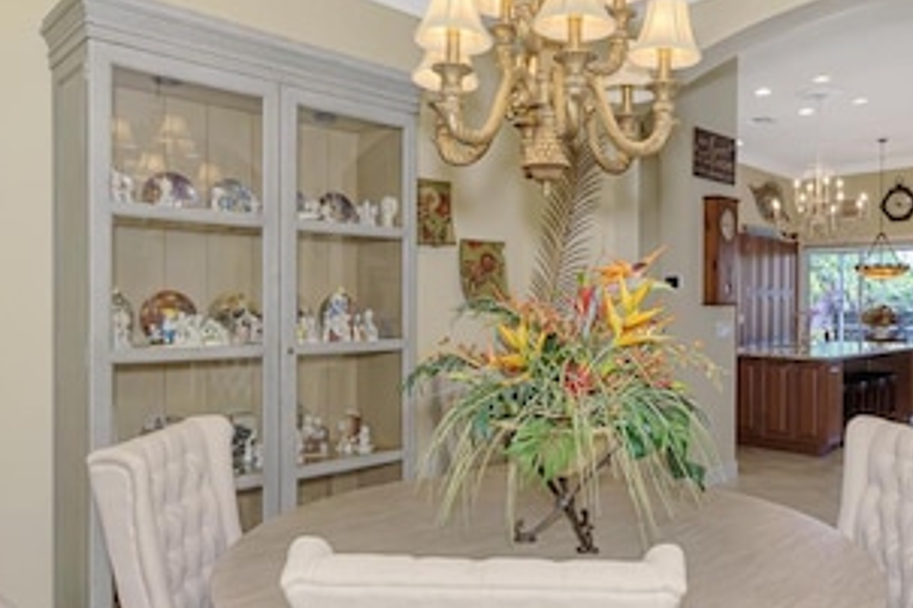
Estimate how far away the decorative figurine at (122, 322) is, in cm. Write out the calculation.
Opposite edges: (119, 290), (119, 349)
Actual size: about 19.4 cm
Size in pixels = 349 - 290 = 59 px
Focal length: about 800 px
Depth = focal length * actual size / size in pixels = 800 * 19.4 / 59 = 263.1 cm
